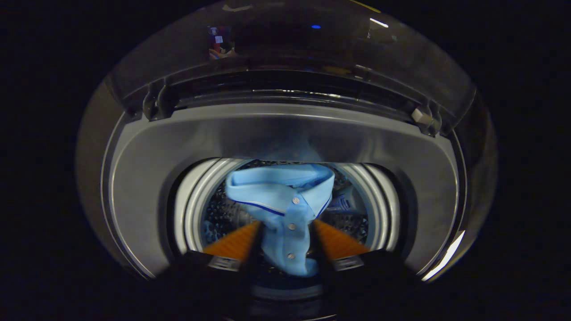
What is the depth value of the spot at pixel 272,199 in centimetres?
13.9
depth of the spot at pixel 333,251
Give it in centimetres.
8.7
How long would a straight line from the spot at pixel 272,199 to the spot at pixel 333,251 be in centimetres?
8.1
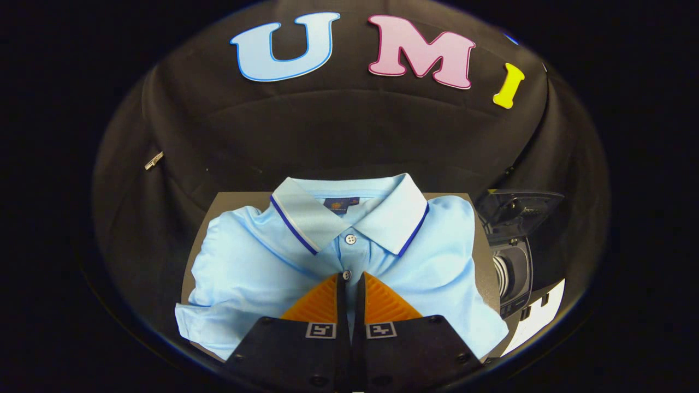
What is the depth value of the brown worktop at 229,203 in centimetres?
21.8
depth of the spot at pixel 455,136
Give it in centimetres.
59.3
How long would a straight line from the spot at pixel 455,136 to the brown worktop at 229,203 be in centimetres?
77.8
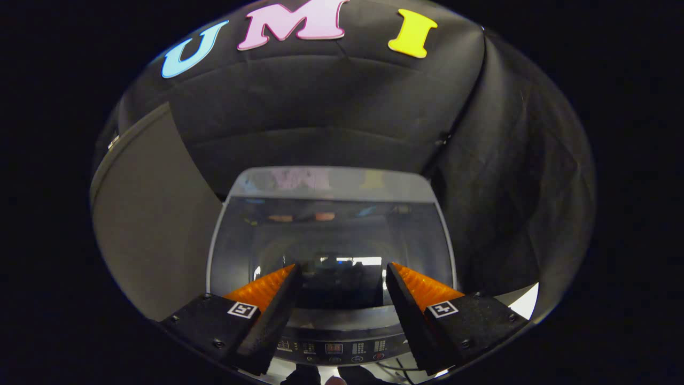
What is the depth value of the spot at pixel 415,78 in centimetres?
45.6
depth of the spot at pixel 309,76
Give it in centimetres.
43.7
How long would a straight line from the spot at pixel 415,78 to the spot at pixel 400,113 be in centimetres?
19.6
